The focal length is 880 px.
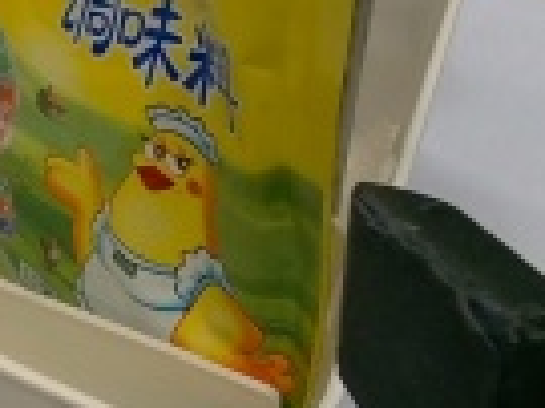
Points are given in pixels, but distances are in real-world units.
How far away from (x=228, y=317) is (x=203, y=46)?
6.4 centimetres

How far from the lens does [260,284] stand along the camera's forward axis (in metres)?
0.186

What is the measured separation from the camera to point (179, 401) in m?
0.212

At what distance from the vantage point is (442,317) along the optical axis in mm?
85

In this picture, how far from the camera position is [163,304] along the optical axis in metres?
0.208

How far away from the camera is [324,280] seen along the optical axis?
0.174 metres

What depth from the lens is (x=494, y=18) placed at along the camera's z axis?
443 mm

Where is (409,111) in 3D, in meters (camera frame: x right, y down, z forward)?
(0.035, -0.025, 0.248)

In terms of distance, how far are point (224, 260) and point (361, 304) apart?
3.65 inches

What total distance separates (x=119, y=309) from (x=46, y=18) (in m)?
0.073

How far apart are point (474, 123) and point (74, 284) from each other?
0.703ft

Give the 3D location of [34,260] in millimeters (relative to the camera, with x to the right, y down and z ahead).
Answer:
(-66, 16, 238)

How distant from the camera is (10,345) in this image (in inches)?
8.87

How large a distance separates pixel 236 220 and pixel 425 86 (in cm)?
8.2

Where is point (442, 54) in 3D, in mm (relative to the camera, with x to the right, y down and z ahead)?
(43, -40, 249)

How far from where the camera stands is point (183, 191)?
0.188 m

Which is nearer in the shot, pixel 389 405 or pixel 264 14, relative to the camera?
pixel 389 405

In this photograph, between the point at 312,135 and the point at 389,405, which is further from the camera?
the point at 312,135

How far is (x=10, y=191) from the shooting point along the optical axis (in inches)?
8.97

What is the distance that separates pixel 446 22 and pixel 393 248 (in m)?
0.179
